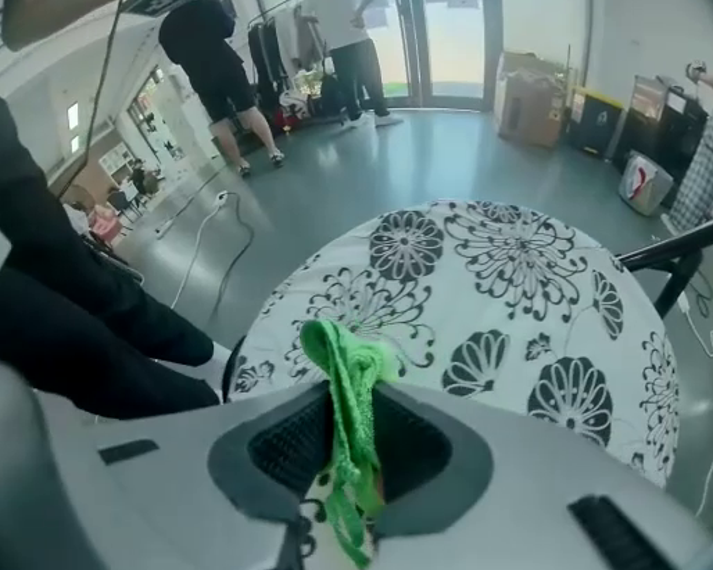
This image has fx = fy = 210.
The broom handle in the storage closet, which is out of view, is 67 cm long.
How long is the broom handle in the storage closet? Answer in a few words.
67 cm long
how far away is pixel (242, 225) from the camera in this shot
No need to be exact.
From where the picture was taken, pixel (242, 225) is about 109 cm away.
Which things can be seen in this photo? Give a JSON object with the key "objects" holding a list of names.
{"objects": ["gripper", "green cloth", "round surface with a black and white floral cover", "people", "clothes on a rack", "glass doors", "cardboard box", "black bin with a yellow rim", "cables", "power strip"]}
Compare pixel (400, 341) with pixel (205, 161): which one is closer to the camera?
Comparing pixel (400, 341) with pixel (205, 161), the nearer to the camera is pixel (400, 341).
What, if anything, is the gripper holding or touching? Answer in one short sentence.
The gripper is holding a green cloth.
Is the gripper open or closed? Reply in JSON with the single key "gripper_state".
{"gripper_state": "closed"}
